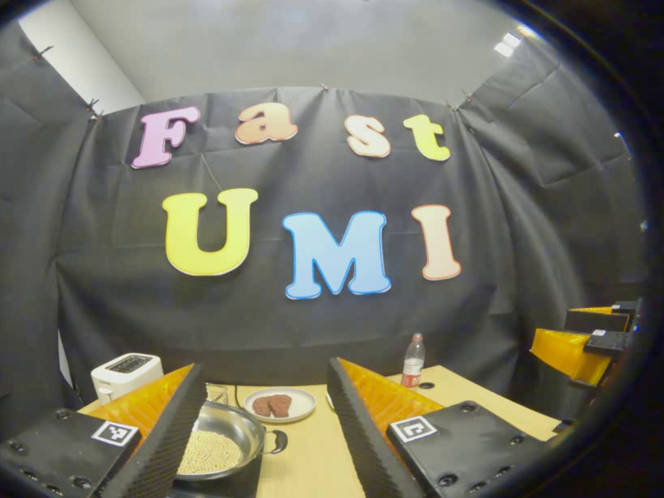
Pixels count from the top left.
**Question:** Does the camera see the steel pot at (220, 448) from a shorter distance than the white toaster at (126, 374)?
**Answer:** Yes

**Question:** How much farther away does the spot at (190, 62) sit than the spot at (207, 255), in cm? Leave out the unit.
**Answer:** 117.3

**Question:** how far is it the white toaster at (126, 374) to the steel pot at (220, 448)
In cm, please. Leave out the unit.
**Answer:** 30.6

